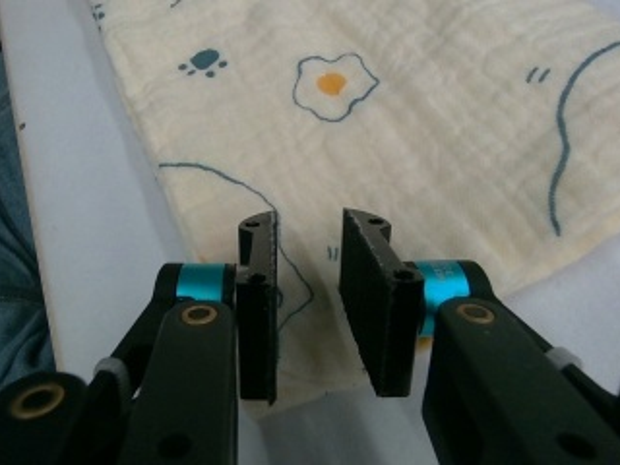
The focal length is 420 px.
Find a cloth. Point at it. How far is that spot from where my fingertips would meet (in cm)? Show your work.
Where the fingertips would meet: pixel (300, 256), depth ≈ 11.2 cm
Cloth: pixel (460, 117), depth ≈ 12.8 cm
Forward = object depth - fingertip depth = 12.8 - 11.2 = 1.6 cm
Right of the fingertips ≈ 5.0 cm
Down from the fingertips ≈ -4.2 cm
Total distance = sqrt(forward^2 + right^2 + down^2) = sqrt(1.6^2 + 5.0^2 + (-4.2)^2) = 6.7 cm
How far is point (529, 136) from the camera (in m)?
0.121
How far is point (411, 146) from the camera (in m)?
0.126
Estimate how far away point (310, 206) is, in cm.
12.2
